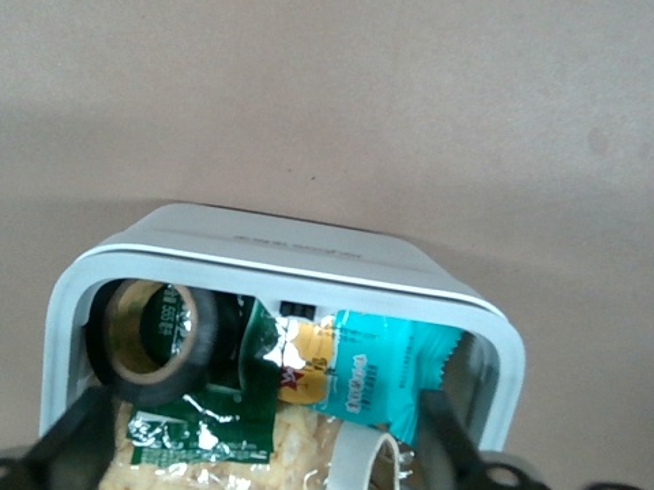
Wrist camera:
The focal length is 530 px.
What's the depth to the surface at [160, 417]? 176 mm
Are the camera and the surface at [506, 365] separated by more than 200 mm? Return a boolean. false
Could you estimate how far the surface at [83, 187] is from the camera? 263 mm
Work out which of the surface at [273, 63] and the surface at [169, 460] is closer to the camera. the surface at [169, 460]
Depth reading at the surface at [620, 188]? 288 mm
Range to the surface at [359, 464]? 174 mm
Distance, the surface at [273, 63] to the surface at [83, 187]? 115 mm
